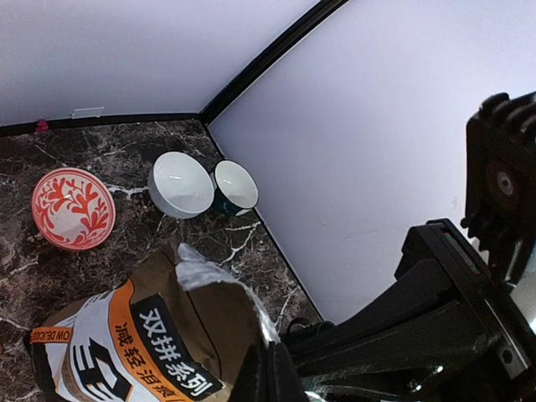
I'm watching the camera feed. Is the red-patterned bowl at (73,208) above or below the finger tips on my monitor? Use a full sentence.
In the image, the red-patterned bowl at (73,208) is above the finger tips.

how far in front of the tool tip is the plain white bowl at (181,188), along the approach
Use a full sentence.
The along-axis distance from the fingertips to the plain white bowl at (181,188) works out to 39.9 centimeters.

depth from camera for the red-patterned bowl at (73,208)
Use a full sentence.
Along the camera's viewing axis, the red-patterned bowl at (73,208) is 34.1 centimeters out.

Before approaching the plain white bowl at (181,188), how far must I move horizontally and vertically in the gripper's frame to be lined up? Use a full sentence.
To center the plain white bowl at (181,188) on the tool axis, the gripper moves 14.5 centimeters left and 9.3 centimeters down.

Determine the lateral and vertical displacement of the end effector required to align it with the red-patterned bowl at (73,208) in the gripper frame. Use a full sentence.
To line the gripper up with the red-patterned bowl at (73,208) in its own frame, it should move 26.4 centimeters left and 6.0 centimeters down.

